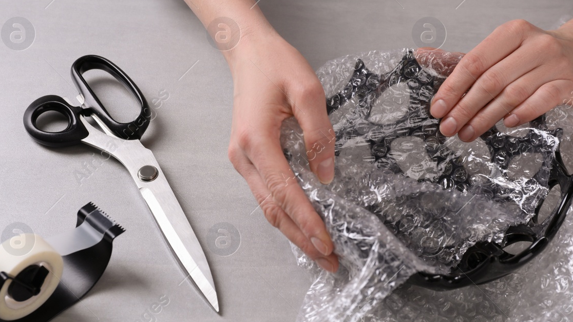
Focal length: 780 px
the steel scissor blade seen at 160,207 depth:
59.2 cm.
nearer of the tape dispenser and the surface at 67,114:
The tape dispenser.
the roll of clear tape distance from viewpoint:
49.8 cm.
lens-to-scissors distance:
62.5 cm.
